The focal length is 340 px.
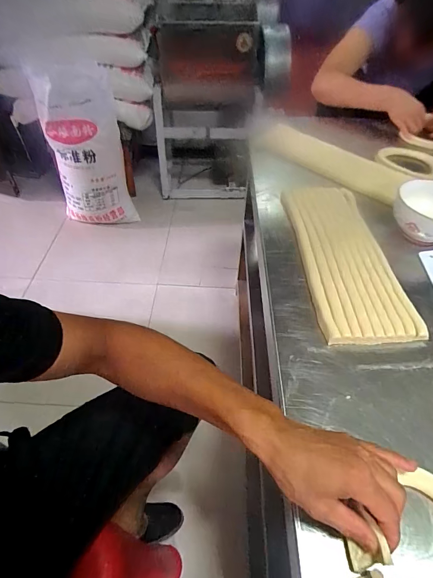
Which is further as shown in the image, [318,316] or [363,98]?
[363,98]

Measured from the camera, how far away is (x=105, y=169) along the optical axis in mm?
1733

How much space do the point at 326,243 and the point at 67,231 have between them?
6.040 feet

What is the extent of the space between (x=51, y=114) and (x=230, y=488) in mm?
1698

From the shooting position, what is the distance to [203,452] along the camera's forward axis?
1099mm

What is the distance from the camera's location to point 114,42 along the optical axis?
1.56 meters

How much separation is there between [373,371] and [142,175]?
6.865 feet

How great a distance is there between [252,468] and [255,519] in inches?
5.30

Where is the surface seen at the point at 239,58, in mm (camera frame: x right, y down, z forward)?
(117, -1167, 1714)

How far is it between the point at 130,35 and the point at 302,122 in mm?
1007

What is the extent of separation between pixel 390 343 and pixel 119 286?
1.45 meters

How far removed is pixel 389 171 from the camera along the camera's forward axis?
831 mm

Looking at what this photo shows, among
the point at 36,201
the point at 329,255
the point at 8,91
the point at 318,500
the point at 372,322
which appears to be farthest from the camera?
the point at 36,201

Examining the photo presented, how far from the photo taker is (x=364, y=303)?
1.670 ft

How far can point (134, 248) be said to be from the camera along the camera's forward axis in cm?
194.1

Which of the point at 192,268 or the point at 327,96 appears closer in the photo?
the point at 327,96

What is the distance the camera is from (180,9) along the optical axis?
5.674 feet

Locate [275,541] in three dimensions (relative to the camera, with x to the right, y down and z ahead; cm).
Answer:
(15.9, 67.5, 90.2)

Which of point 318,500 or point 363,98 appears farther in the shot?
point 363,98

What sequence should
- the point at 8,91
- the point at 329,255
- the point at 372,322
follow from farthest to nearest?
the point at 8,91 → the point at 329,255 → the point at 372,322

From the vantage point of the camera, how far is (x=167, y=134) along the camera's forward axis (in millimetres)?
1988

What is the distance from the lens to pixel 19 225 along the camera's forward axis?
2098mm

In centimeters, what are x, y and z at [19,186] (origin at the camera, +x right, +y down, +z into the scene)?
(-125.1, -65.1, 214.3)
